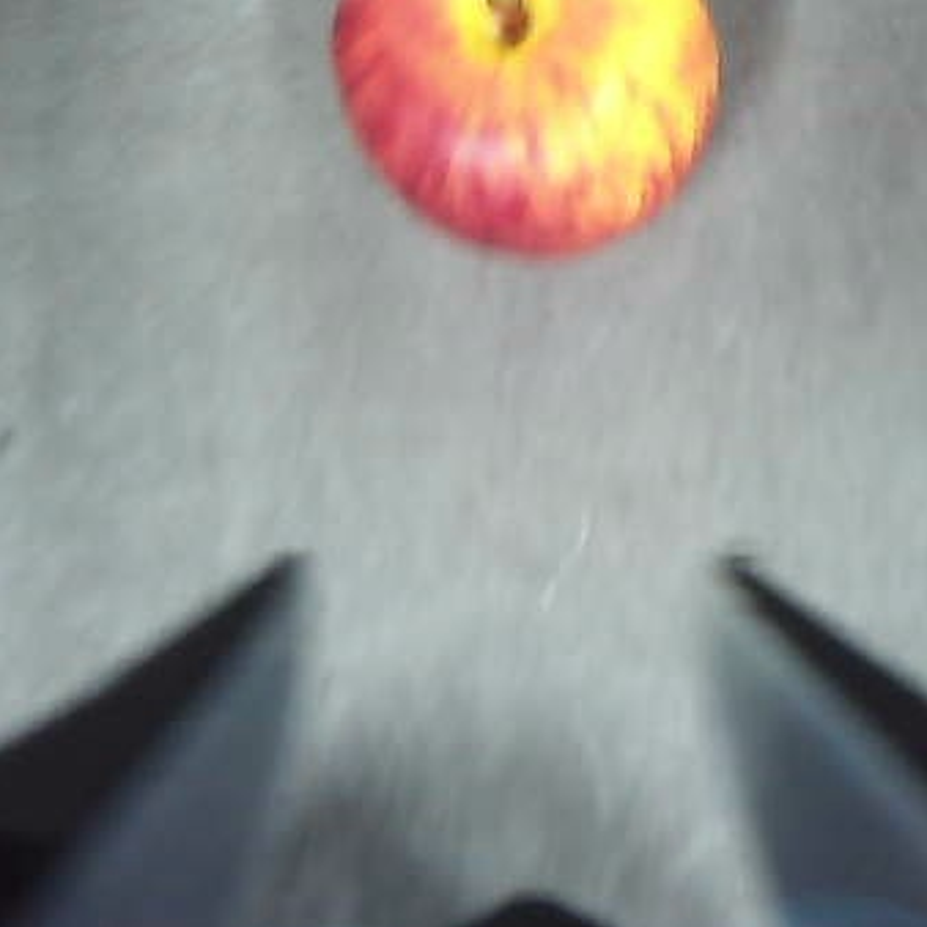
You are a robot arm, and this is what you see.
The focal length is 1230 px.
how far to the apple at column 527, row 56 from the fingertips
My estimate: 12.1 cm.
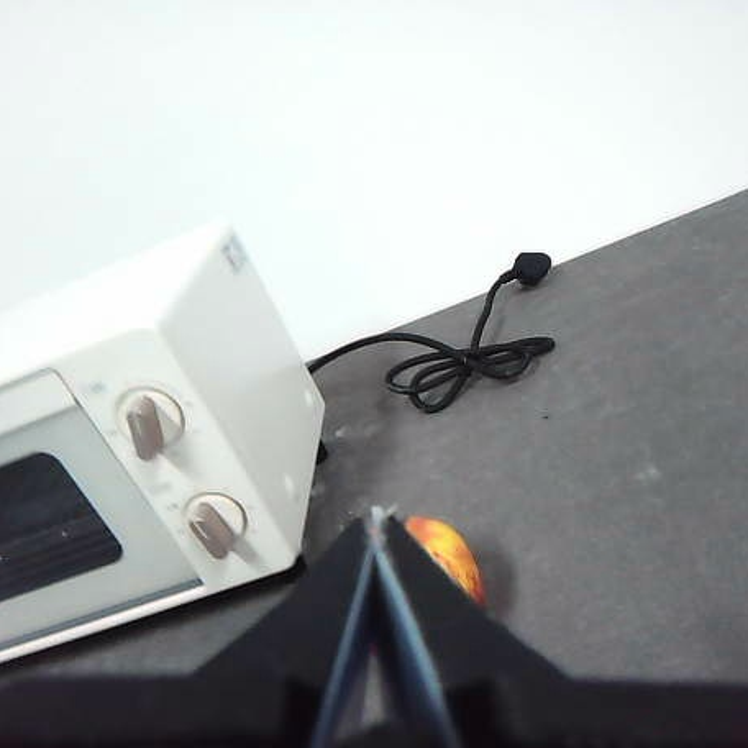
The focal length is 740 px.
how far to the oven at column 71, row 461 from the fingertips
My estimate: 34.1 cm.
